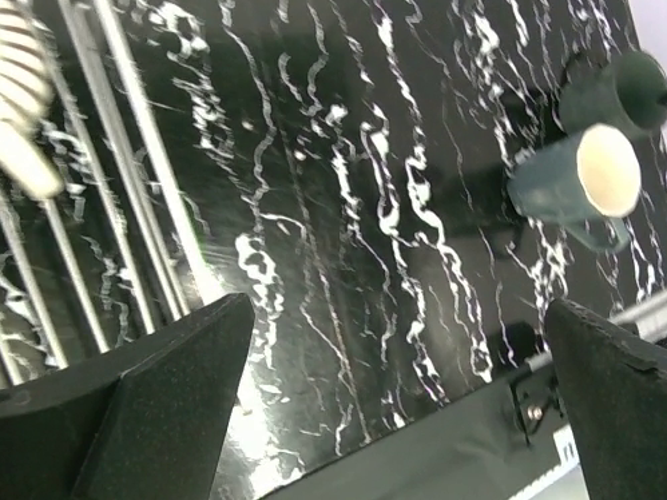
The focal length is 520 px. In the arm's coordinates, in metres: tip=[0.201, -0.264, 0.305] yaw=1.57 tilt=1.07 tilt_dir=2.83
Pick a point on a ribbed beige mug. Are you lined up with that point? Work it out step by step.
Ribbed beige mug: at (12, 84)
Where the gripper would land if it went straight down: (215, 306)
Gap right in the picture ≈ -0.124 m
Gap up in the picture ≈ 0.110 m
Picture right, in the arm's axes = (cos(yaw), sin(yaw)) = (cos(1.57), sin(1.57)) = (0.001, 1.000)
Picture up, in the arm's axes = (-sin(yaw), cos(yaw)) = (-1.000, 0.001)
Move = gap right × picture right + gap up × picture up = -0.124 × (0.001, 1.000) + 0.110 × (-1.000, 0.001) = (-0.110, -0.124) m
Target = tip + move = (0.201, -0.264) + (-0.110, -0.124) = (0.091, -0.388) m
Length of the move = √((-0.110)² + (-0.124)²) = 0.166 m
Lined up (within 0.02 m)? 0.166 ≥ 0.02, so no
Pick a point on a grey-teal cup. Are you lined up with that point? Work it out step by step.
Grey-teal cup: at (580, 181)
Where the gripper would land if it went straight down: (215, 306)
Gap right in the picture ≈ 0.277 m
Gap up in the picture ≈ 0.112 m
Picture right, in the arm's axes = (cos(yaw), sin(yaw)) = (cos(1.57), sin(1.57)) = (0.001, 1.000)
Picture up, in the arm's axes = (-sin(yaw), cos(yaw)) = (-1.000, 0.001)
Move = gap right × picture right + gap up × picture up = 0.277 × (0.001, 1.000) + 0.112 × (-1.000, 0.001) = (-0.112, 0.277) m
Target = tip + move = (0.201, -0.264) + (-0.112, 0.277) = (0.089, 0.013) m
Length of the move = √((-0.112)² + 0.277²) = 0.299 m
Lined up (within 0.02 m)? 0.299 ≥ 0.02, so no
